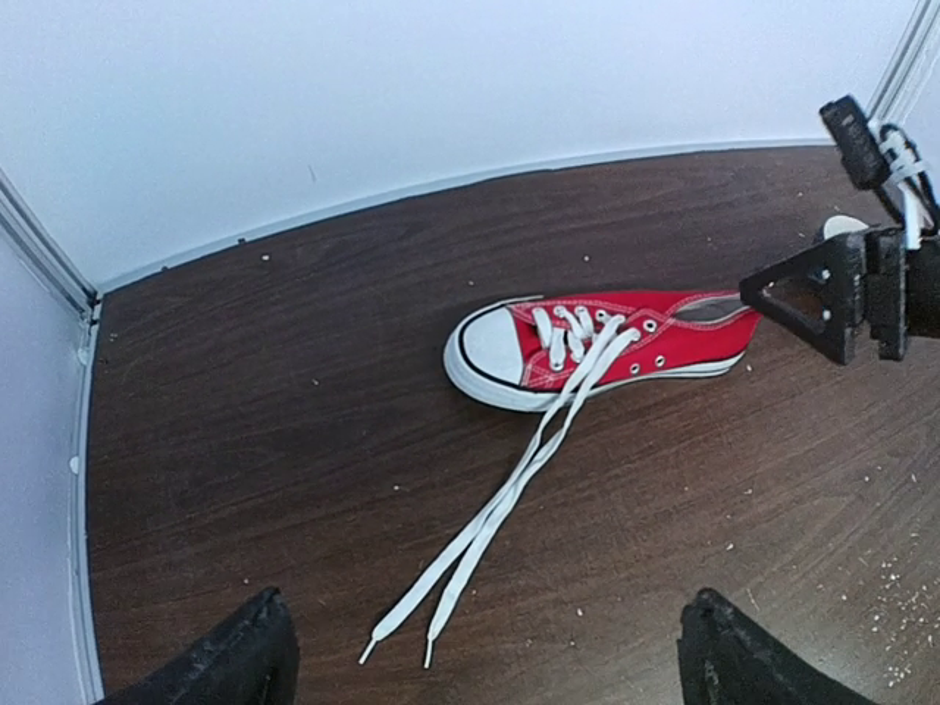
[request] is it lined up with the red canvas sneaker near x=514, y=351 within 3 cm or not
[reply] nope
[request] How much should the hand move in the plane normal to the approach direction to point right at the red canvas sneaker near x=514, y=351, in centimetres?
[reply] 1.9 cm right, 4.5 cm down
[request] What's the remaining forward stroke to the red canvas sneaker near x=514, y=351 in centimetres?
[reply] 25.5 cm
